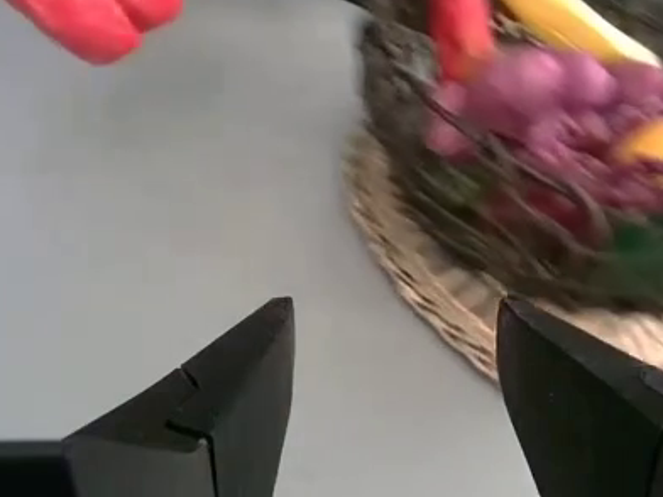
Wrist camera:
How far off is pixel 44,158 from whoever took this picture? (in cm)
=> About 31.8 cm.
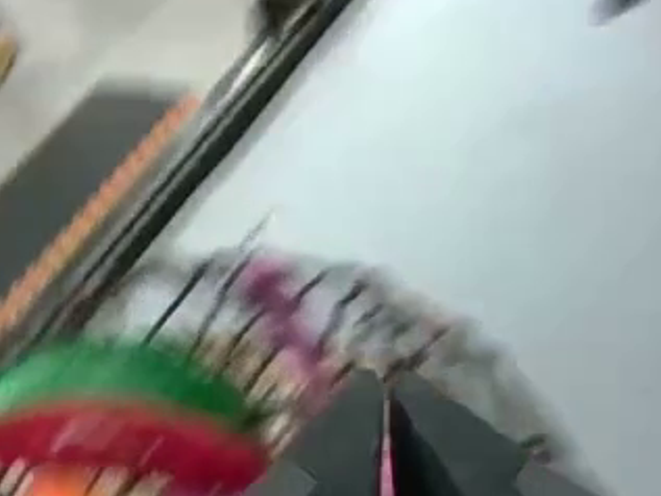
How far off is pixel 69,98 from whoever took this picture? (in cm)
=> About 236.4 cm.
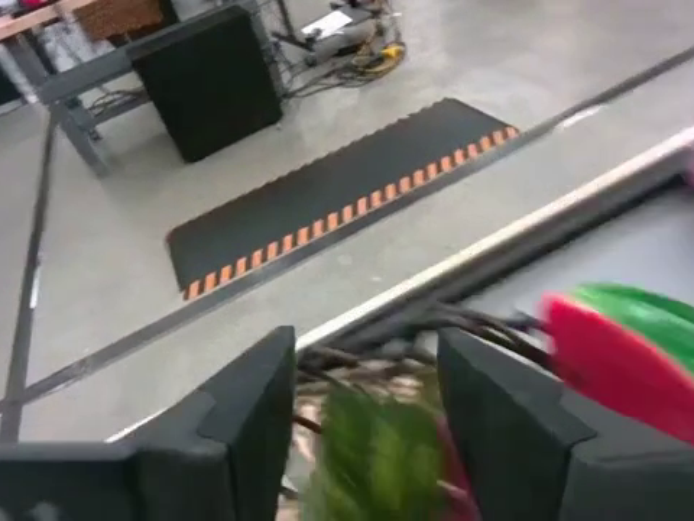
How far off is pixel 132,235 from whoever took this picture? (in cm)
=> About 200.6 cm.
